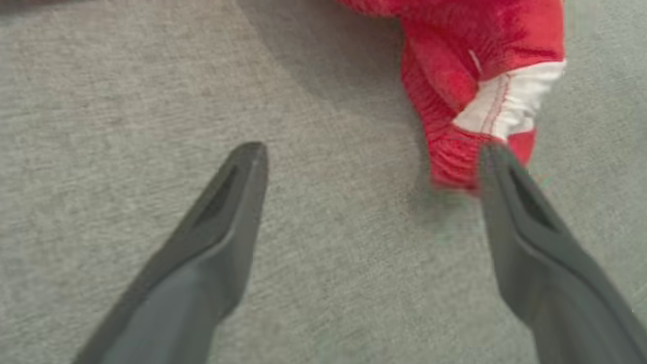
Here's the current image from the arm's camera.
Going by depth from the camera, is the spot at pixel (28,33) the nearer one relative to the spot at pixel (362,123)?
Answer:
Yes
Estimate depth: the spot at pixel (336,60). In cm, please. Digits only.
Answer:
19.3
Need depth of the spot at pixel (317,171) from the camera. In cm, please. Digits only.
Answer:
17.0
